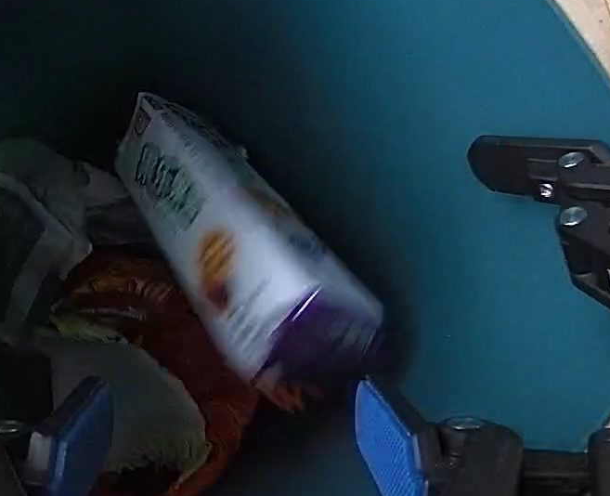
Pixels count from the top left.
### what depth is point <595, 9> at
Roughly is fine.
Approx. 60 centimetres

### distance camera point <514, 241>
Roughly is fine.
Approx. 23 centimetres

### Is point <197, 407> nearer than 80 centimetres to the camera or not?
Yes

